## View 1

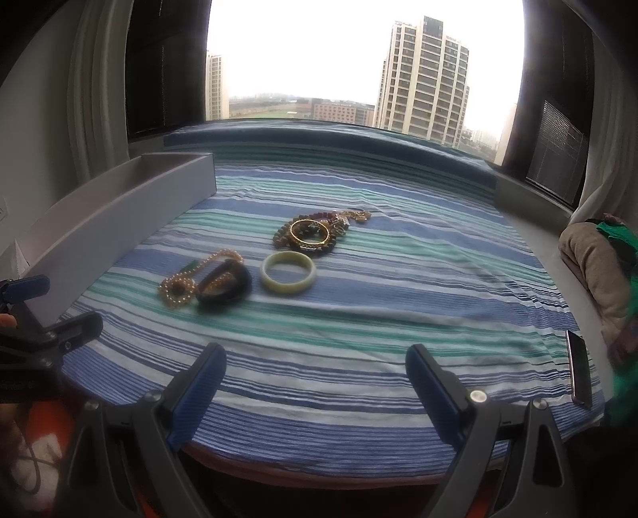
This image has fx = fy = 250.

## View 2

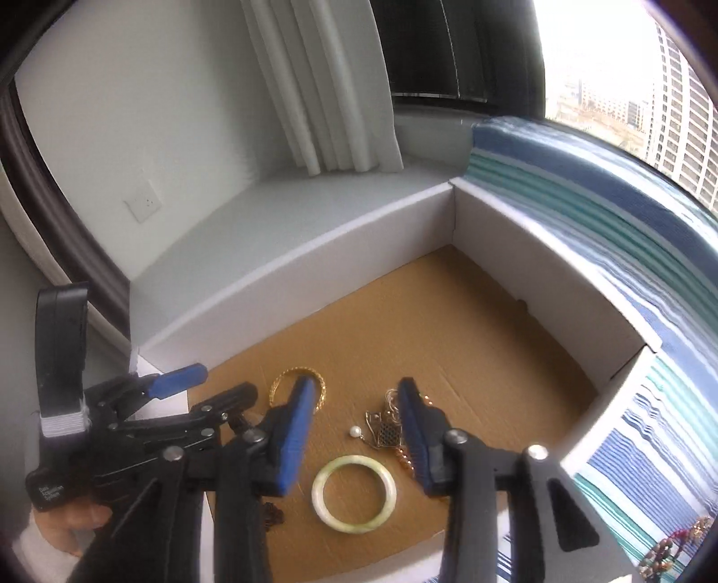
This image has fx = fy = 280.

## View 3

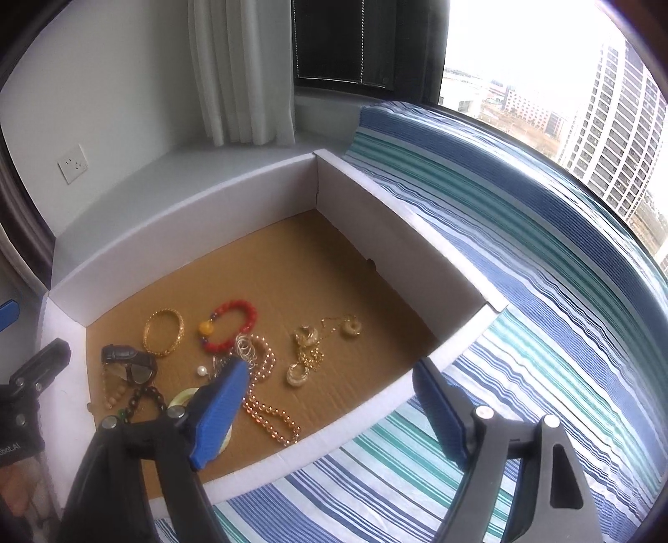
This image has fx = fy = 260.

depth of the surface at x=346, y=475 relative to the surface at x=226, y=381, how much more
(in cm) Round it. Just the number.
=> 8
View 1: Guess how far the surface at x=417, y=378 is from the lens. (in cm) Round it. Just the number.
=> 10
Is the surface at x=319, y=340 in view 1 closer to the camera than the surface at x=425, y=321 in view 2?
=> yes
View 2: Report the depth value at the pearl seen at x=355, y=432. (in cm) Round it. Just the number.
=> 25
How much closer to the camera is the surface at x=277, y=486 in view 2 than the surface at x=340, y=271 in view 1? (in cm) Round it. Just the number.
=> 27
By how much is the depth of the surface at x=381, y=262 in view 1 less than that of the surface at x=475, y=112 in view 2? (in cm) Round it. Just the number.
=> 9
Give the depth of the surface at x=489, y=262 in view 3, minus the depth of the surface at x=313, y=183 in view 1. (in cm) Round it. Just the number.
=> -27
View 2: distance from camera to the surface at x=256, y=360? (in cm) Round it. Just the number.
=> 34
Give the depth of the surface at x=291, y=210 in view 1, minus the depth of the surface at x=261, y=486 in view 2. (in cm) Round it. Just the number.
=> 41
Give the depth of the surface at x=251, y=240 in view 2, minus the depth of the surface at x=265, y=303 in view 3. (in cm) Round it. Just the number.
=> 28
